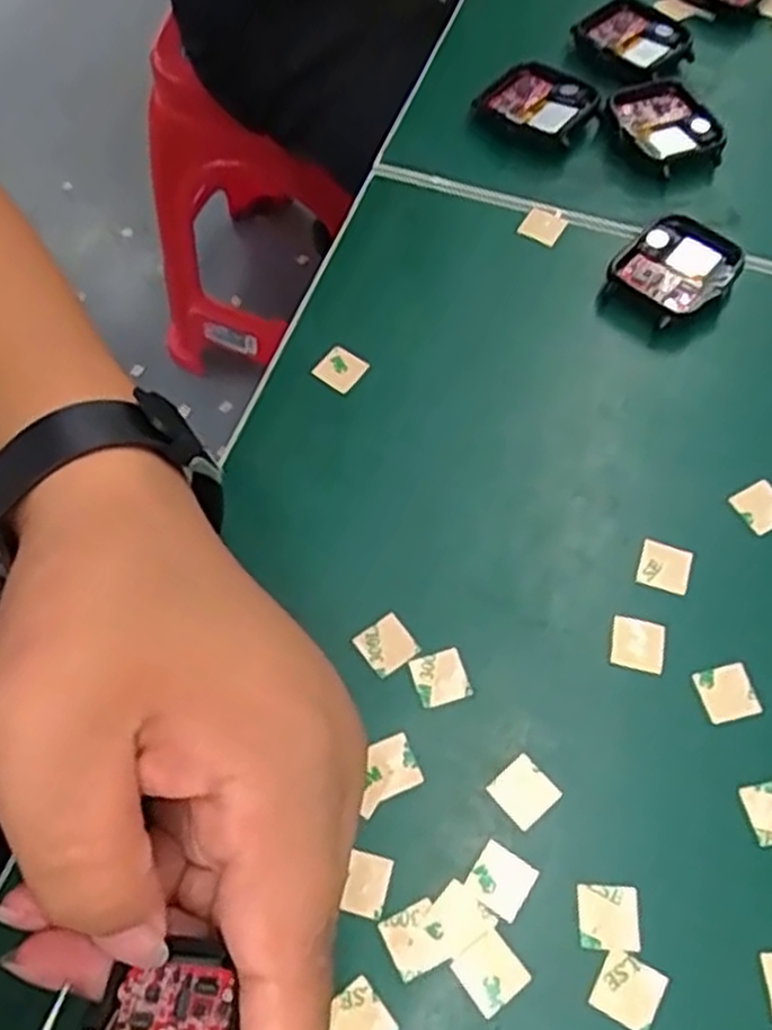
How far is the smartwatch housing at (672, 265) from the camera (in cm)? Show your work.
Opposite edges: (624, 247), (720, 300)
Real size ≈ 4.0 cm
Size in the image = √((720 − 624)² + (300 − 247)²) = 110 px
Focal length ≈ 860 px
Distance from the camera = focal length × real size ÷ size in the image = 860 × 4.0 ÷ 110 = 31.3 cm
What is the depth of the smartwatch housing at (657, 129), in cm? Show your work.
Opposite edges: (619, 144), (713, 115)
Real size ≈ 4.0 cm
Size in the image = √((713 − 619)² + (144 − 115)²) = 98 px
Distance from the camera = focal length × real size ÷ size in the image = 860 × 4.0 ÷ 98 = 35.1 cm
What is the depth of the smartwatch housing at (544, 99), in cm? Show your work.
Opposite edges: (490, 84), (585, 122)
Real size ≈ 4.2 cm
Size in the image = √((585 − 490)² + (122 − 84)²) = 102 px
Distance from the camera = focal length × real size ÷ size in the image = 860 × 4.2 ÷ 102 = 35.4 cm
